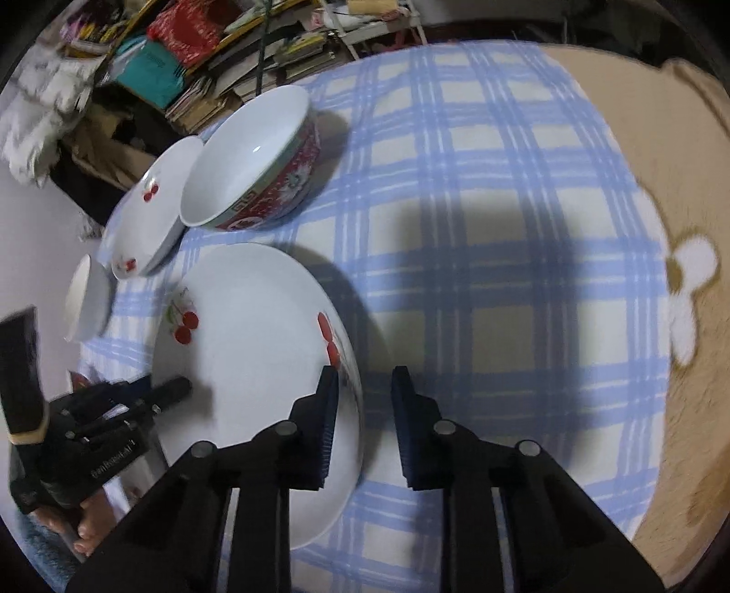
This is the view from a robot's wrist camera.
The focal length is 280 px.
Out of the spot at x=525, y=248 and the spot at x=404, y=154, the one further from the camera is the spot at x=404, y=154.
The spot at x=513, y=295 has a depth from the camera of 4.4 inches.
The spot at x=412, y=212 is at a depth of 5.4 inches.
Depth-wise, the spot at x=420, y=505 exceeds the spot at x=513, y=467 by 1.9 inches.
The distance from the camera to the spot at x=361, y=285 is 5.6 inches.
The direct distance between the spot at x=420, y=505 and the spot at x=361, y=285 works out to 4.6 inches.
